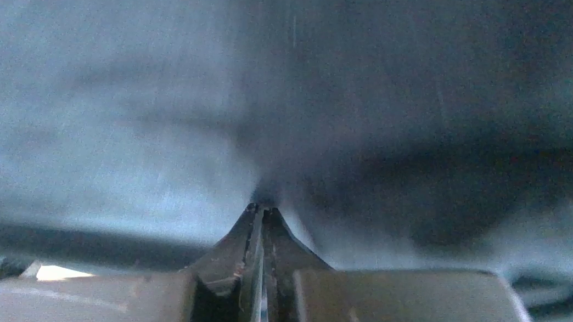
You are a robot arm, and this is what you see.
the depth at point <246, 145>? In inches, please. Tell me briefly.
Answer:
Looking through the camera, point <246, 145> is about 5.0 in away.
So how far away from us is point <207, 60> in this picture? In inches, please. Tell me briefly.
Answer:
The scene depth at point <207, 60> is 4.3 in.
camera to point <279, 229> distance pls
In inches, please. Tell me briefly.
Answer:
The camera sees point <279, 229> at a depth of 4.5 in.
